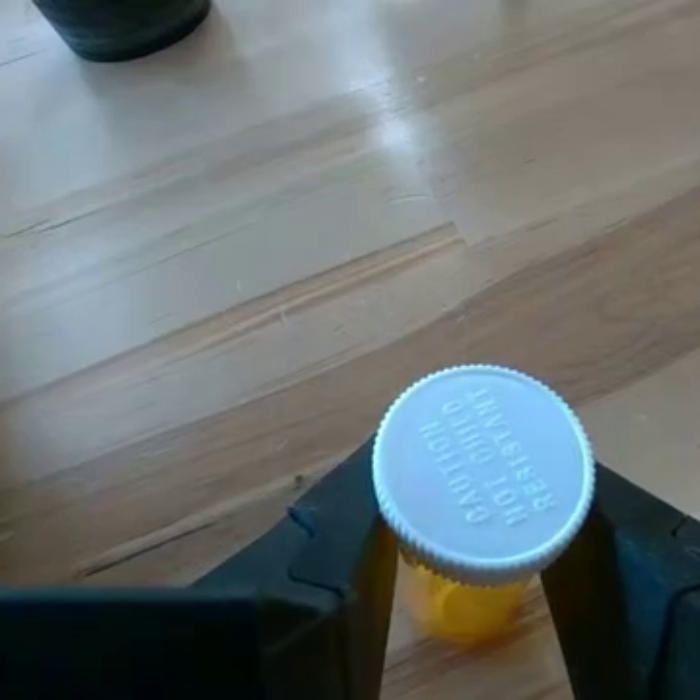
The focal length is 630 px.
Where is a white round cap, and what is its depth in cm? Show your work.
Position in the image: (483, 479)
Endpoints: (372, 475), (594, 475)
Span in pixels = 594 - 372 = 222 px
Actual span ≈ 2.7 cm
Distance = focal length × actual span / span in pixels = 630 × 2.7 / 222 = 7.7 cm
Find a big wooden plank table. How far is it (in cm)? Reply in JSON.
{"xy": [374, 234], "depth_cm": 20.8}
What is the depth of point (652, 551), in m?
0.066
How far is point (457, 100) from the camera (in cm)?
23.7
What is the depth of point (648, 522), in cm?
7.3
